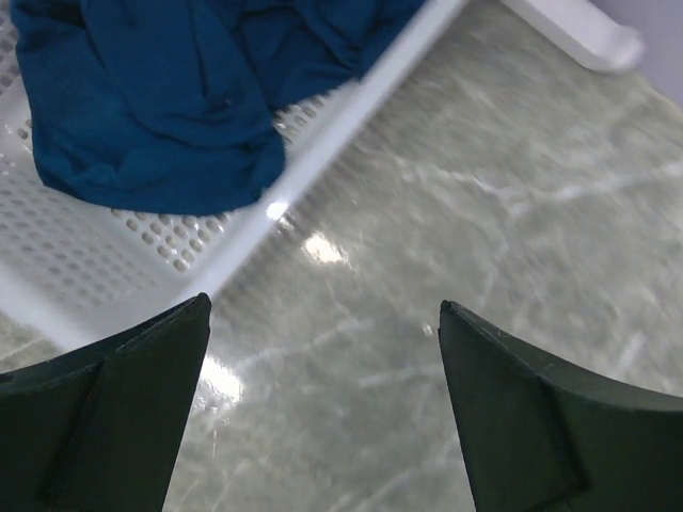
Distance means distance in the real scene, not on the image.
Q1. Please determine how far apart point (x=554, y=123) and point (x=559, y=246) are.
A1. ~100 mm

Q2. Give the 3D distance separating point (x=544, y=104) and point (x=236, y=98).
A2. ~242 mm

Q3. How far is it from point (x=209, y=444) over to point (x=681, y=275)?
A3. ~394 mm

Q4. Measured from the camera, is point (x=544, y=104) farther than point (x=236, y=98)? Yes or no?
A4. Yes

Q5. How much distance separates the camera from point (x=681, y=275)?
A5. ~332 mm

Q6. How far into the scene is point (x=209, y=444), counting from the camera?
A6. ~312 mm

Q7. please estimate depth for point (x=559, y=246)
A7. ~329 mm

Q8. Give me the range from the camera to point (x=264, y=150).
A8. ~296 mm

